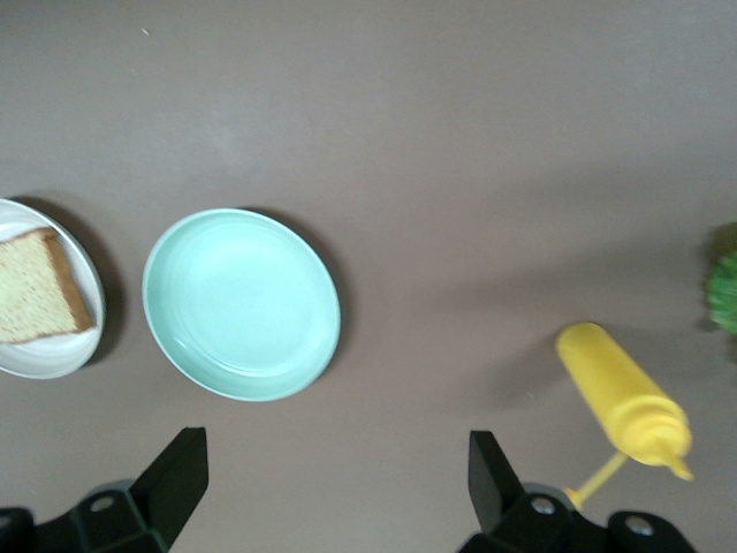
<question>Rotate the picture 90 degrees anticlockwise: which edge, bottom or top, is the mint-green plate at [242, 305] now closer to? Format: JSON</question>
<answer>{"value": "bottom"}</answer>
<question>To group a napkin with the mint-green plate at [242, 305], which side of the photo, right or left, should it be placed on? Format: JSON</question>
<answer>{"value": "left"}</answer>
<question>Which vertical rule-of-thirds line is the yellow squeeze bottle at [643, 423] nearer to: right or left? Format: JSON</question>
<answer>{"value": "right"}</answer>
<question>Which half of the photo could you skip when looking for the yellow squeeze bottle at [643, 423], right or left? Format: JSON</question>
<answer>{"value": "left"}</answer>
